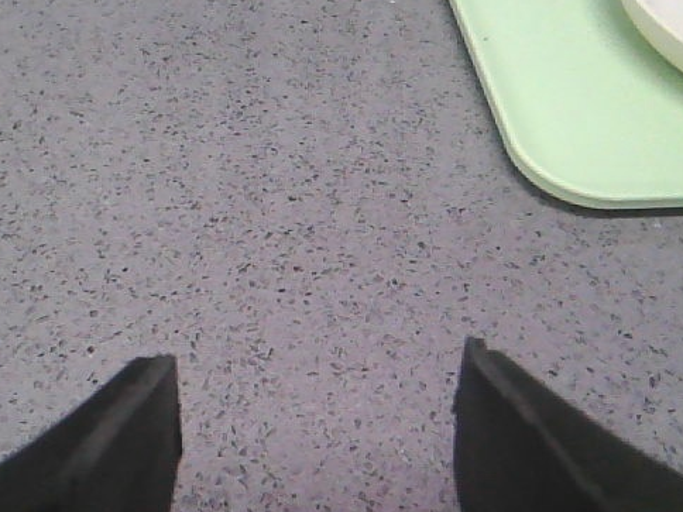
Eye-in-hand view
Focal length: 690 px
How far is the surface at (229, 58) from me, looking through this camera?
about 0.318 meters

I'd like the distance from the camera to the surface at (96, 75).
about 0.302 meters

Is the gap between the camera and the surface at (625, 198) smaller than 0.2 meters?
no

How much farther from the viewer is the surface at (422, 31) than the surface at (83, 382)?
about 0.132 meters

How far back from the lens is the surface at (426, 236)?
about 0.264 meters

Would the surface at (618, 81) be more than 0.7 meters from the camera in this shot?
no

